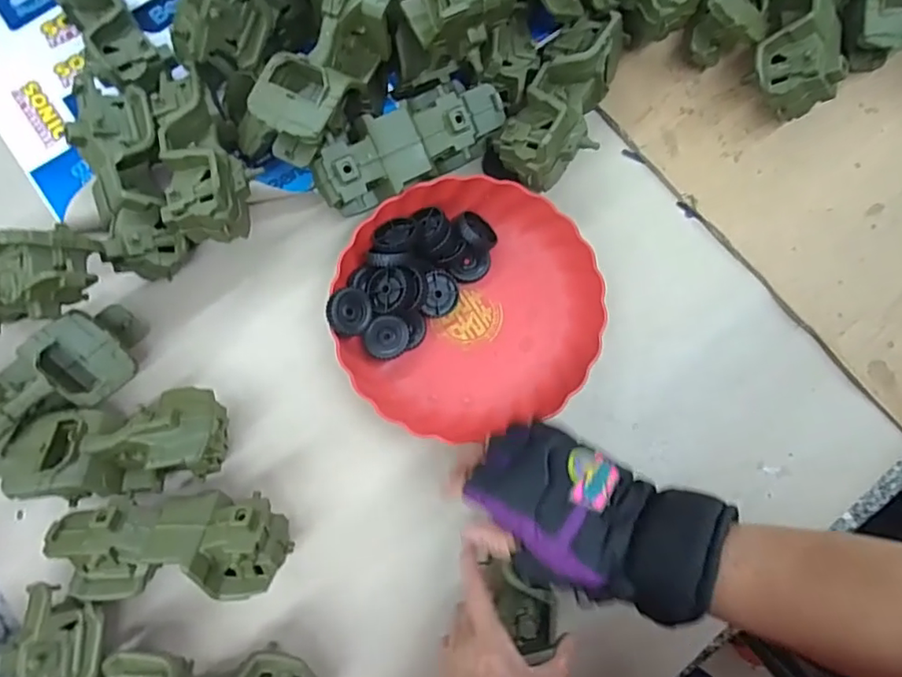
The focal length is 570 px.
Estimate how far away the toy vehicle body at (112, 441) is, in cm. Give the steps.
Opposite edges: (0, 471), (227, 428)
True span ≈ 20.3 cm
Apparent span = sqrt((227 - 0)^2 + (471 - 428)^2) = 231 px
Distance from the camera = focal length * true span / apparent span = 570 * 20.3 / 231 = 50.1 cm
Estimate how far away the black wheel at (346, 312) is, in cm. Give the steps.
Opposite edges: (349, 287), (349, 337)
True span ≈ 4.5 cm
Apparent span = 337 - 287 = 50 px
Distance from the camera = focal length * true span / apparent span = 570 * 4.5 / 50 = 51.3 cm
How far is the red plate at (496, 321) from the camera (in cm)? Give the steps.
Opposite edges: (329, 290), (605, 290)
True span ≈ 25.9 cm
Apparent span = 605 - 329 = 276 px
Distance from the camera = focal length * true span / apparent span = 570 * 25.9 / 276 = 53.5 cm
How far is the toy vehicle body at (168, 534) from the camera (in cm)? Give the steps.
Opposite edges: (43, 547), (294, 544)
True span ≈ 21.3 cm
Apparent span = sqrt((294 - 43)^2 + (547 - 544)^2) = 251 px
Distance from the camera = focal length * true span / apparent span = 570 * 21.3 / 251 = 48.4 cm
